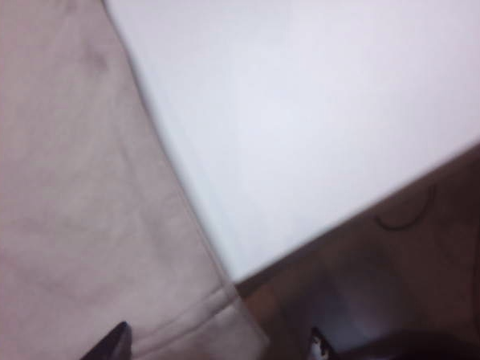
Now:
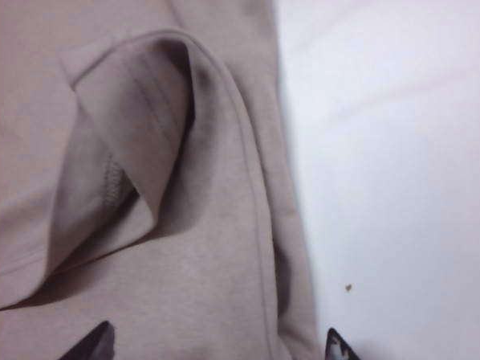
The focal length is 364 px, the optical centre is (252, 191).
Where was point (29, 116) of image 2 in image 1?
out of view
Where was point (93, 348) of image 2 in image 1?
on the gripper
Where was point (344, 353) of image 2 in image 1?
on the gripper
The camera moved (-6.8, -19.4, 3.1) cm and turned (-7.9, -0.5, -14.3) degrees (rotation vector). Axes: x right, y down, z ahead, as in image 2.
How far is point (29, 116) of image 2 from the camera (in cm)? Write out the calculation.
Match in image 1: out of view, so can't triangulate
Depth ≈ 22.0 cm
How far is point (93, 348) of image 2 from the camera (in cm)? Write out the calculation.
Match in image 1: it moves with the camera, so can't triangulate
Depth ≈ 8.2 cm
